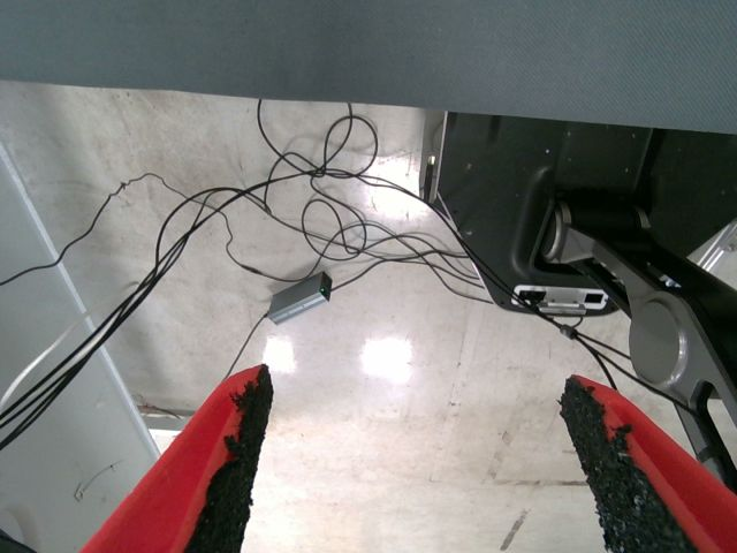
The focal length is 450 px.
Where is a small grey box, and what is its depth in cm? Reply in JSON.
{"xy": [311, 293], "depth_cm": 133.7}
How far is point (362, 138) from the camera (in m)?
1.116
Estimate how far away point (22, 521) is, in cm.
87.8
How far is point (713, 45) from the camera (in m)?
0.173
